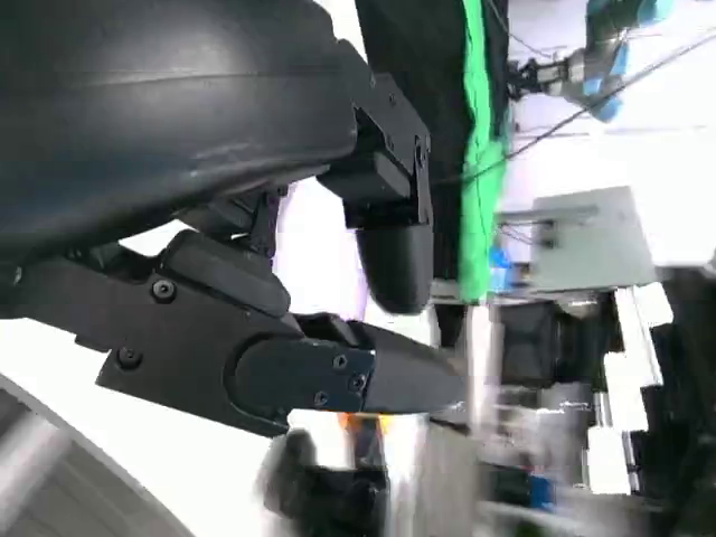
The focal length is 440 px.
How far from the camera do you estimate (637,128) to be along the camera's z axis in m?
1.900

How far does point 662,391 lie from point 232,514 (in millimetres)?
4007

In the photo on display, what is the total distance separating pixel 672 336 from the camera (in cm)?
331.1

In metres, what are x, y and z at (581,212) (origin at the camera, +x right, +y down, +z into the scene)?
(0.736, -0.199, 1.487)

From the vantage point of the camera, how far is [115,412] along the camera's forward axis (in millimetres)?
218

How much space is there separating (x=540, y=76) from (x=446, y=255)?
57.3 centimetres

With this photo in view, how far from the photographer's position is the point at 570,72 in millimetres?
1148

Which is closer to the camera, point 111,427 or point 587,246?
point 111,427

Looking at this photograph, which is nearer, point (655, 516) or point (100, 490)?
point (100, 490)

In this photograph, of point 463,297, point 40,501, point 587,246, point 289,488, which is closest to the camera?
point 289,488

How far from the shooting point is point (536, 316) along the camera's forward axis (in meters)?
1.882

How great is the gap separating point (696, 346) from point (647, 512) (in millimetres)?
1347

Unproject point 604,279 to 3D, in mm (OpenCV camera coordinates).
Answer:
(710, 26, 1292)

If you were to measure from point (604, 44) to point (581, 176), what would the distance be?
1119 millimetres

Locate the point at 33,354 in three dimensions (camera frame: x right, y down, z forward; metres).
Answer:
(-0.137, 0.035, 0.180)

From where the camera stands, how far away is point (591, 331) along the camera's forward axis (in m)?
1.898

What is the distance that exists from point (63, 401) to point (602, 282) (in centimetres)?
137.5

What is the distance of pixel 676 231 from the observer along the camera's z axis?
2.156m

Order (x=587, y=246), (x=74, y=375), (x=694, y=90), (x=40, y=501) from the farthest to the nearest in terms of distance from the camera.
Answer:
(x=694, y=90) > (x=587, y=246) > (x=40, y=501) > (x=74, y=375)

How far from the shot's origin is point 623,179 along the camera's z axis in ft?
6.745

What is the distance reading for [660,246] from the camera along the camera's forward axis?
2.228m

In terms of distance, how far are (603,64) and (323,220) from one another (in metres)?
1.054

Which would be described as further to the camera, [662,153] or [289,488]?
[662,153]
